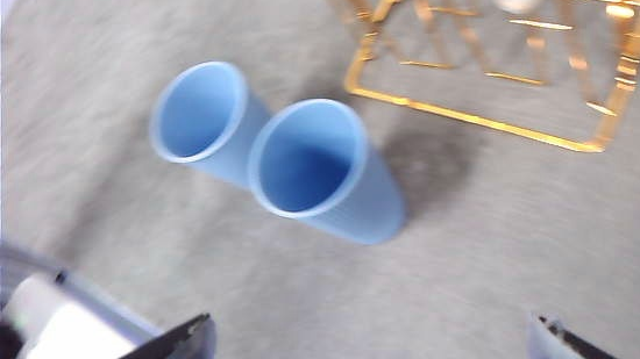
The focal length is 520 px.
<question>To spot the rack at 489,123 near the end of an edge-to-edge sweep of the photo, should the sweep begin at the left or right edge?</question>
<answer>left</answer>
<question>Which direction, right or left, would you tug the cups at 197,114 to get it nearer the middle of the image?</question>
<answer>right</answer>
